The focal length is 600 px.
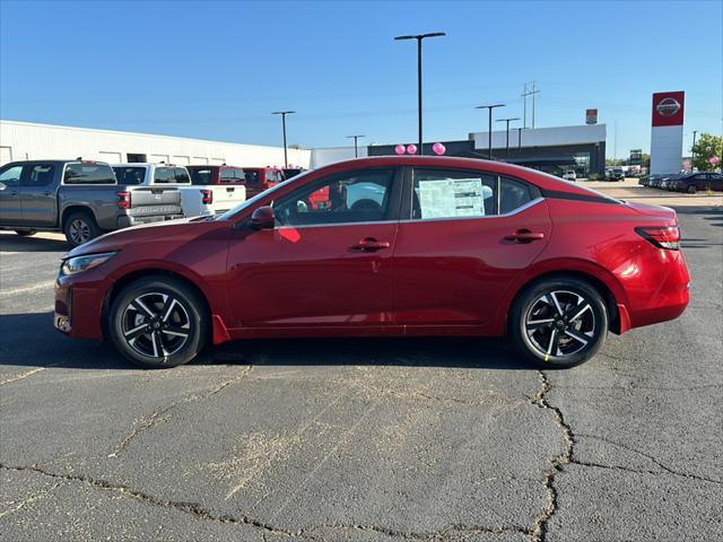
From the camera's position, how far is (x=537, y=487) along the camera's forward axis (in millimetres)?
2967

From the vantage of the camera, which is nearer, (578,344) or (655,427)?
(655,427)

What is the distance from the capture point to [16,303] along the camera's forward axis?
24.5ft

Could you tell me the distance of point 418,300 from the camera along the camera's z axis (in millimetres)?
4559

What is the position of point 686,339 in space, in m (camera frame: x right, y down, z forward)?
(3.00, 0.63, 5.49)

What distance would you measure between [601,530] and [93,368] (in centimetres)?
395

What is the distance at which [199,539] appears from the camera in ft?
8.50

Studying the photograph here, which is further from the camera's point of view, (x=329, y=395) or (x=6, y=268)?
(x=6, y=268)

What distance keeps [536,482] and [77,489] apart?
232 cm

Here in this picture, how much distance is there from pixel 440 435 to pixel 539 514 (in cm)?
90

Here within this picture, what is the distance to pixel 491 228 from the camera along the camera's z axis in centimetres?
452

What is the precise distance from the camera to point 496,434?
140 inches

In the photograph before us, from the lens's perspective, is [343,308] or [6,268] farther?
[6,268]

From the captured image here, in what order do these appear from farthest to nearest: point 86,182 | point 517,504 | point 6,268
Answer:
point 86,182 → point 6,268 → point 517,504

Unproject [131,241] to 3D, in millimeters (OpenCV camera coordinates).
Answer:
(-1826, -238, 4730)

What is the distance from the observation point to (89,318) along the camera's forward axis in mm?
4754

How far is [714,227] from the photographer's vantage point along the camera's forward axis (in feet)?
55.4

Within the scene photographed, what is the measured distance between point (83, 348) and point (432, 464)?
3.68 m

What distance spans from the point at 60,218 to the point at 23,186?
1.23 m

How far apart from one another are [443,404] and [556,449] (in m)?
0.86

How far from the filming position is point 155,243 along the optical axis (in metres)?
4.66

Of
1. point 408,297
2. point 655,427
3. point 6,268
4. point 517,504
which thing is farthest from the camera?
point 6,268

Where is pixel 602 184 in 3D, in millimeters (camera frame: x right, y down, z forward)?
(29136, -10440, 71938)
